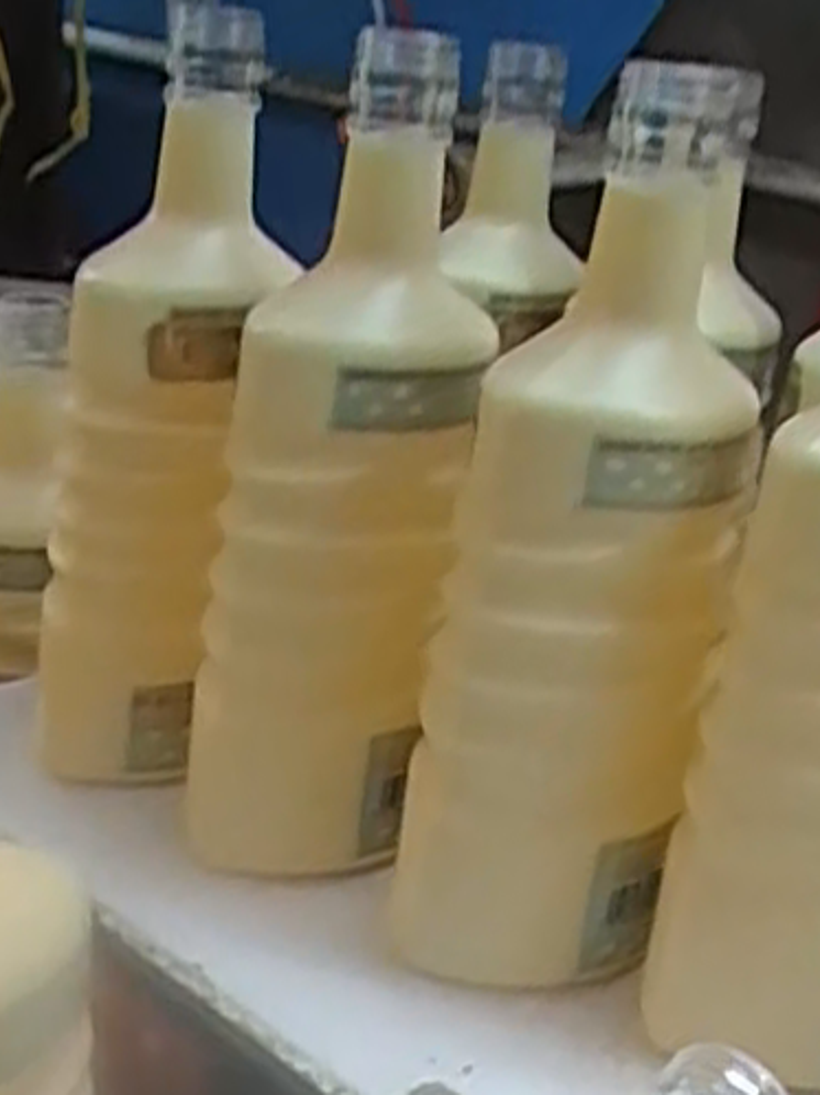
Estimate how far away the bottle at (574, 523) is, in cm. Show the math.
Endpoints: (688, 62), (504, 989)
True span ≈ 26.0 cm
Span in pixels = √((688 - 504)² + (989 - 62)²) = 945 px
Focal length ≈ 1560 px
Depth = focal length · true span / span in pixels = 1560 · 26.0 / 945 = 42.9 cm
